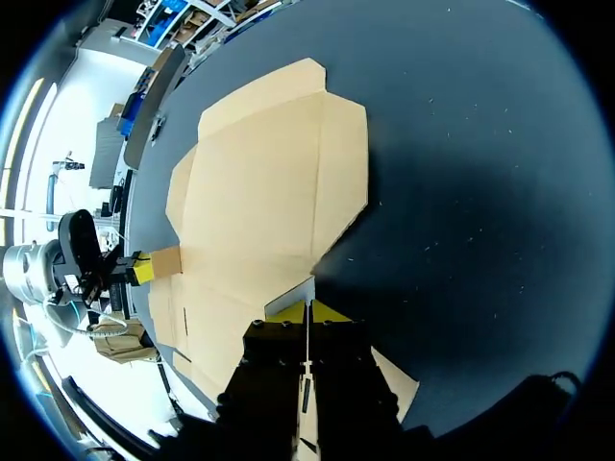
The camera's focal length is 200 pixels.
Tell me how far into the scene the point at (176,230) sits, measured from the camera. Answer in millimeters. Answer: approx. 228 mm
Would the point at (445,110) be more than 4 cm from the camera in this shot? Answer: yep
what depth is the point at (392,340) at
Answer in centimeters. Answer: approx. 9.8 cm
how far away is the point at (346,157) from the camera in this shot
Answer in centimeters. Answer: approx. 11.9 cm
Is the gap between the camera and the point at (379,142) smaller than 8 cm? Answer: nope
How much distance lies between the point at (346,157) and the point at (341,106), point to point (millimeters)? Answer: approx. 43 mm
